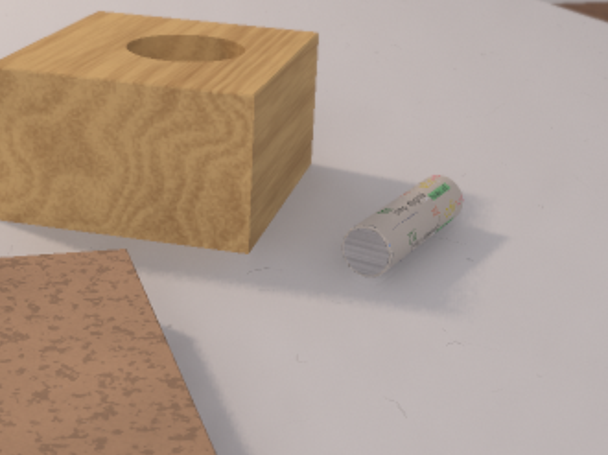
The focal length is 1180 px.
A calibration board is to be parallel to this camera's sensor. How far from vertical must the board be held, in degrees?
22 deg.
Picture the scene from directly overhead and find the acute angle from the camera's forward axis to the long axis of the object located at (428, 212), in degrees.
28 deg.
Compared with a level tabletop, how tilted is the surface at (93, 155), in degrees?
90 deg.
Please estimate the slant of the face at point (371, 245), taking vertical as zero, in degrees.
0 deg.
